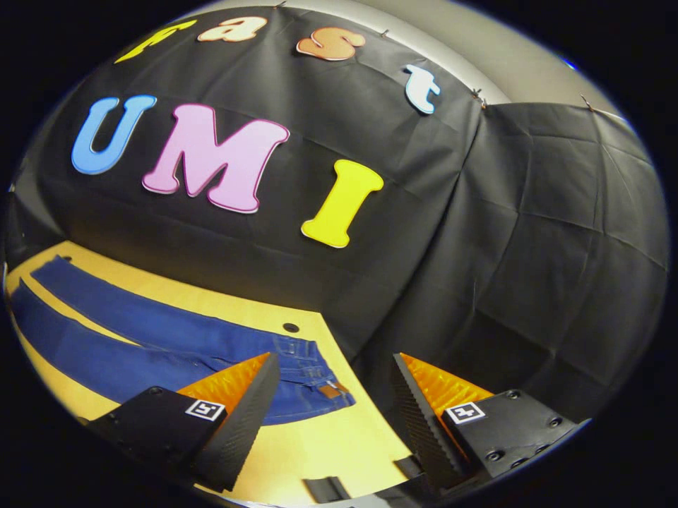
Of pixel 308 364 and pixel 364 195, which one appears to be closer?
pixel 308 364

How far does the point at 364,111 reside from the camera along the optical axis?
608 millimetres

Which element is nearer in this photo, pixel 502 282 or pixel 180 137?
pixel 180 137

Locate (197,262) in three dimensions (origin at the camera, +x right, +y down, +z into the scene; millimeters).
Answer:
(-465, 30, 640)

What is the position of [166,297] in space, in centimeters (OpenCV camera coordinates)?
(-53.2, 15.0, 53.8)

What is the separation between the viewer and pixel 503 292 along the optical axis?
0.676 meters

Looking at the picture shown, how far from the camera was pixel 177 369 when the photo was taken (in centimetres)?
30.7

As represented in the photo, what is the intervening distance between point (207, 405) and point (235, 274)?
0.705m

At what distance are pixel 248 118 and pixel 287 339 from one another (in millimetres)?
745

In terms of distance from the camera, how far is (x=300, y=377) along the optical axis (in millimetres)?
452

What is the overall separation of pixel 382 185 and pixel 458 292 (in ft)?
1.713

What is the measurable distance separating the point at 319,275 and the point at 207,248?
0.402 m

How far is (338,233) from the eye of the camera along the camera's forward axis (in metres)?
0.755

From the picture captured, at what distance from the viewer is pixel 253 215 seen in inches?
25.27

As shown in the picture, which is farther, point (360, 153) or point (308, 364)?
point (360, 153)

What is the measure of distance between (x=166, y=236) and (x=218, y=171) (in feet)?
0.958

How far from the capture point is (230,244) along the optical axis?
2.141 ft

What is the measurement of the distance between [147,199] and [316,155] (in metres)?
0.556

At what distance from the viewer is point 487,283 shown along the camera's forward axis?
73.1 centimetres

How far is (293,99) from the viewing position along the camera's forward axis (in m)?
0.529

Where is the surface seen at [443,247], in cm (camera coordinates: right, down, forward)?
(40.7, -3.1, 81.8)
